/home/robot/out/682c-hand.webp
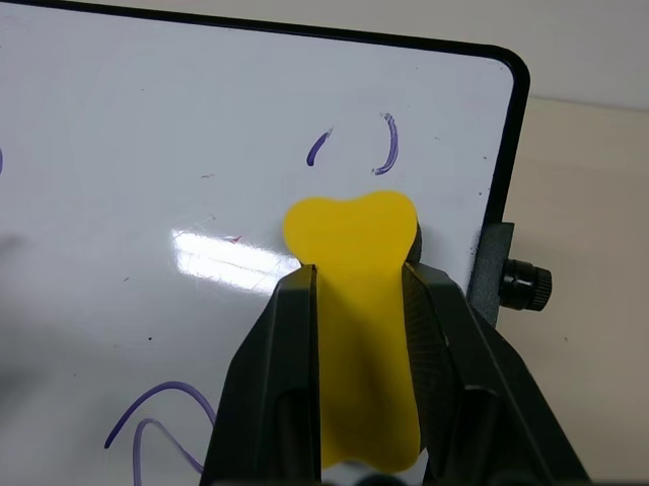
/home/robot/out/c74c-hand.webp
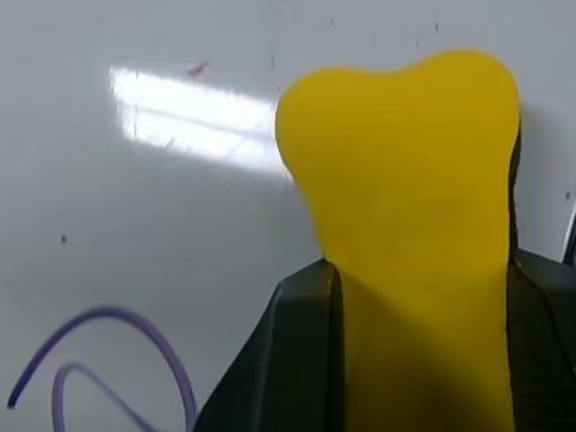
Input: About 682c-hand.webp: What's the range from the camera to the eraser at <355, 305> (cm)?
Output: around 9.9 centimeters
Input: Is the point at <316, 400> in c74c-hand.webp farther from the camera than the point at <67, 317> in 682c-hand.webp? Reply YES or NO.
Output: NO
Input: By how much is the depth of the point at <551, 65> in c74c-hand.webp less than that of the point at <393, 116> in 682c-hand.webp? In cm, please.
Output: 2.2 centimeters
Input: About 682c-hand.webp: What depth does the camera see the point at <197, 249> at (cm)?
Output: around 12.9 centimeters
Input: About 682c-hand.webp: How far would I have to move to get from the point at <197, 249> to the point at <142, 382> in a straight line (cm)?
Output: around 4.3 centimeters
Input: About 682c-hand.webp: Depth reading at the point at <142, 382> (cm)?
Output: around 11.9 centimeters
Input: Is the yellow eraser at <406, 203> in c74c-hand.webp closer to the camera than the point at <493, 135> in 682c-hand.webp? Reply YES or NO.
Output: YES
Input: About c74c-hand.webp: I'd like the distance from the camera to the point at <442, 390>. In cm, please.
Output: around 9.4 centimeters
